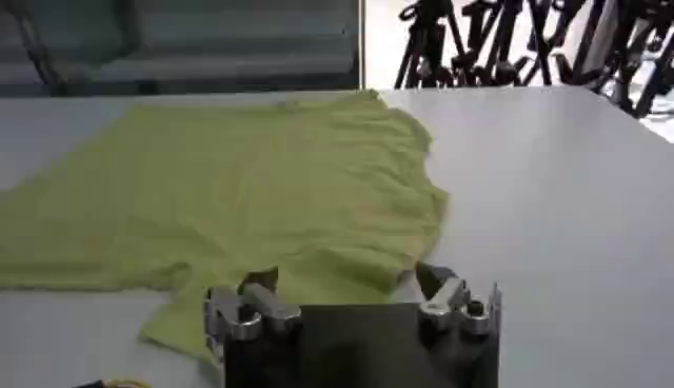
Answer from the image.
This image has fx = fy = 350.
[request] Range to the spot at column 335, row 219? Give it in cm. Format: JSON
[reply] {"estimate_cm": 30.9}
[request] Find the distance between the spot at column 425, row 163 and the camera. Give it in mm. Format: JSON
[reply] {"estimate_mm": 377}
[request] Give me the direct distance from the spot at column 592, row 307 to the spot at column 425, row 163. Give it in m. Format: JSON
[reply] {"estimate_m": 0.199}
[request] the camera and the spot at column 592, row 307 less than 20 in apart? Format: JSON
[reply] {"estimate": true}
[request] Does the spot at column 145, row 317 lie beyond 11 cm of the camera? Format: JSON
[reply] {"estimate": true}
